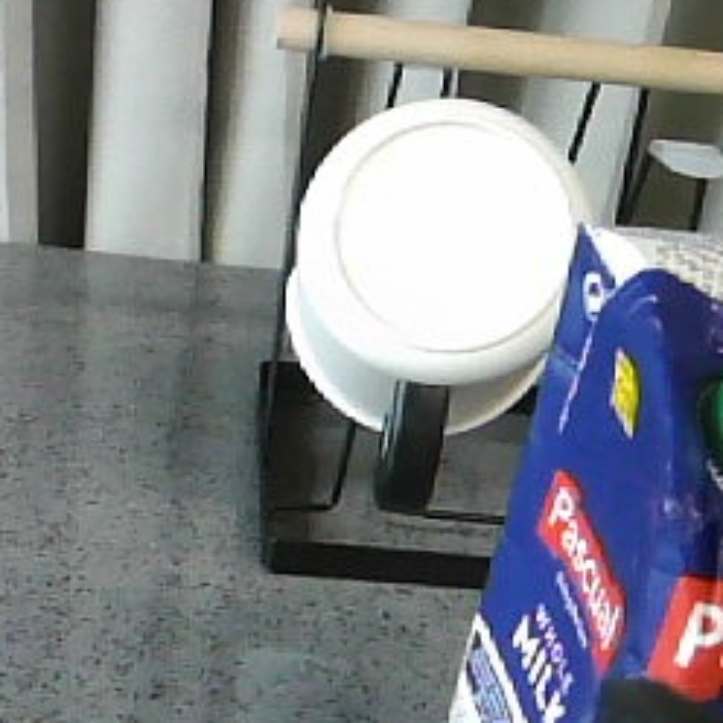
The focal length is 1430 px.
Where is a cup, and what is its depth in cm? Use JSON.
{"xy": [444, 208], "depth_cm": 41.7}
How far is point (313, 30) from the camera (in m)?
0.46
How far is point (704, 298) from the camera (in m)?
0.25
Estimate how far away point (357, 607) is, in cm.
48.5
